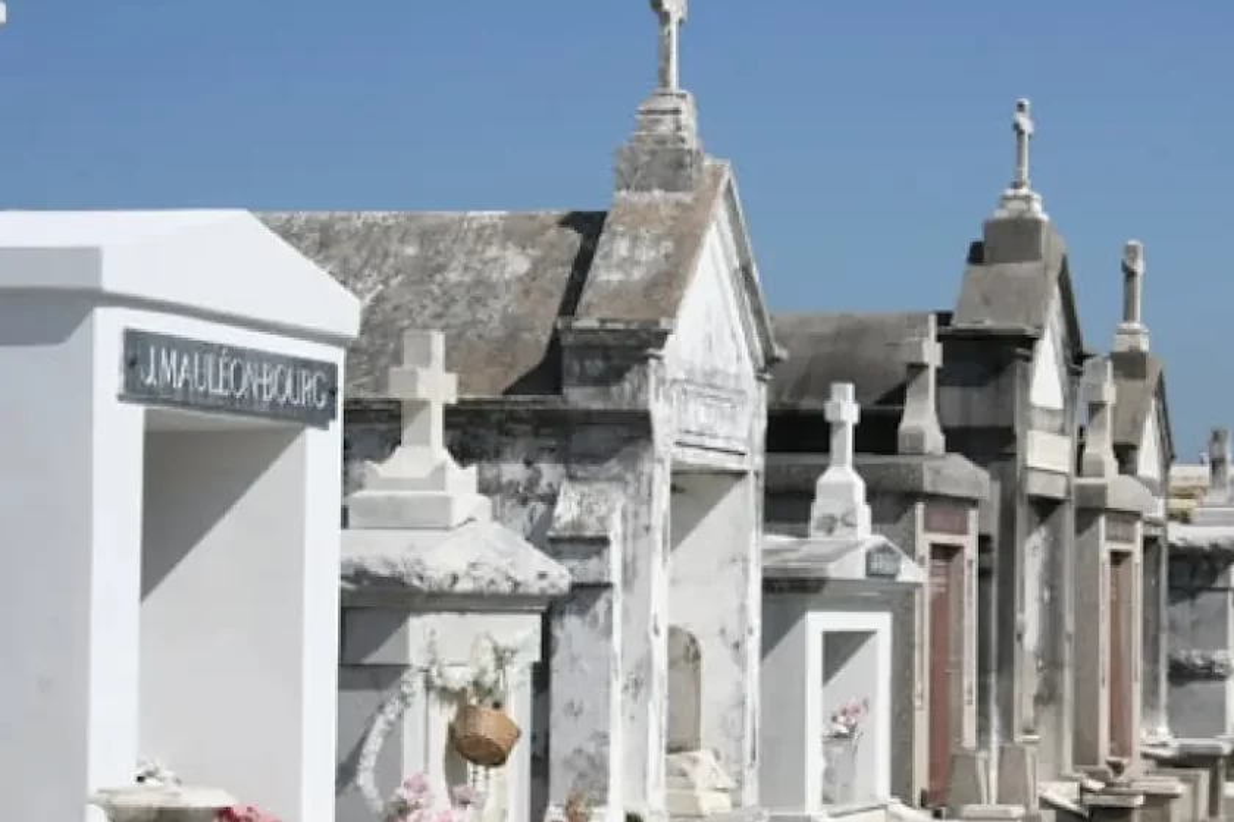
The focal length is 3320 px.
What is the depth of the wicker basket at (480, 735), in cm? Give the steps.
Opposite edges: (449, 734), (521, 734)
Real span ≈ 30.8 cm
Span in the image = 521 - 449 = 72 px
Distance = focal length · real span / span in the image = 3320 · 30.8 / 72 = 1420.2 cm
